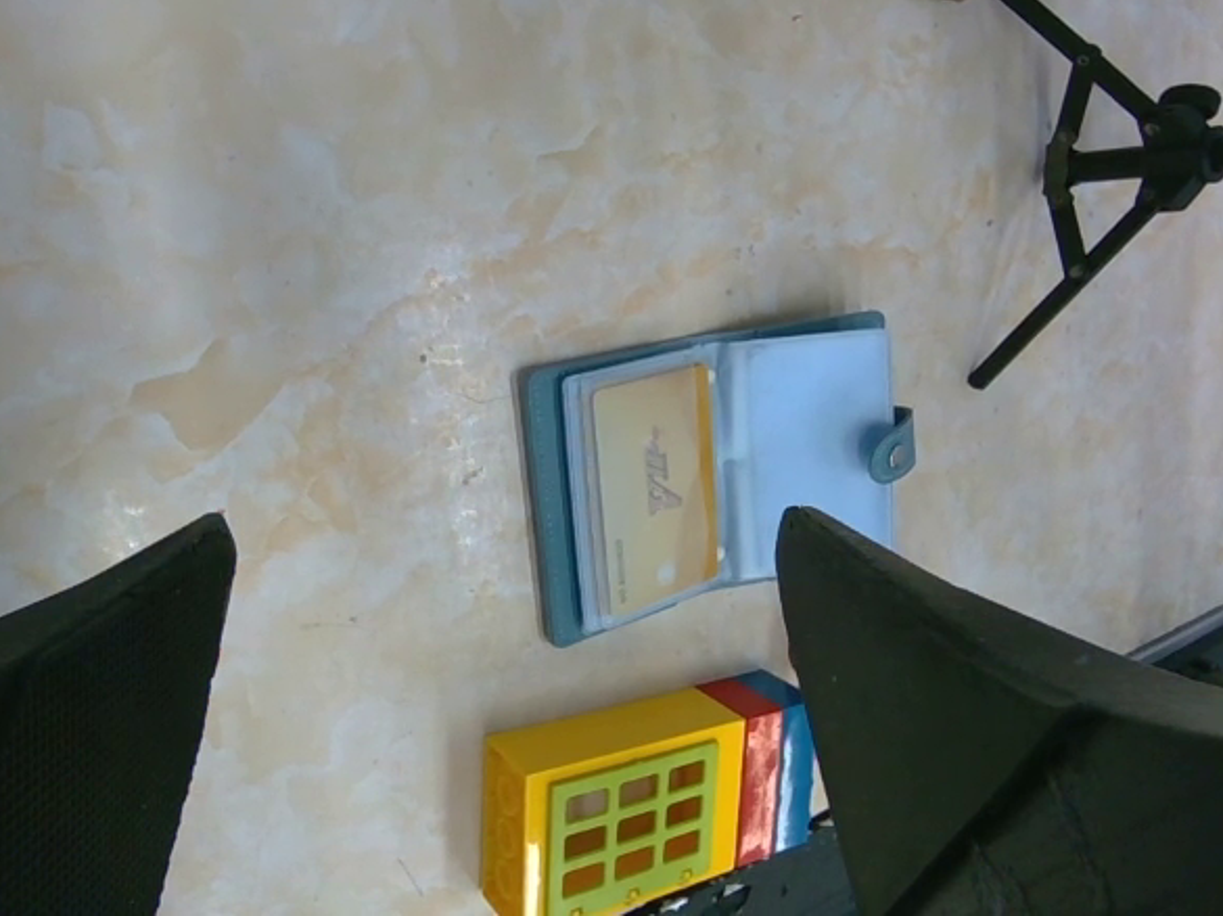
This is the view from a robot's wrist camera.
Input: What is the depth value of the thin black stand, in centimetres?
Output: 36.4 cm.
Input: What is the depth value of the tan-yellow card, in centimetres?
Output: 32.9 cm.
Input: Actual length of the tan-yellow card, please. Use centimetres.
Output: 8.4 cm.
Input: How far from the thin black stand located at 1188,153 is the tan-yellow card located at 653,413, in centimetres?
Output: 25.1 cm.
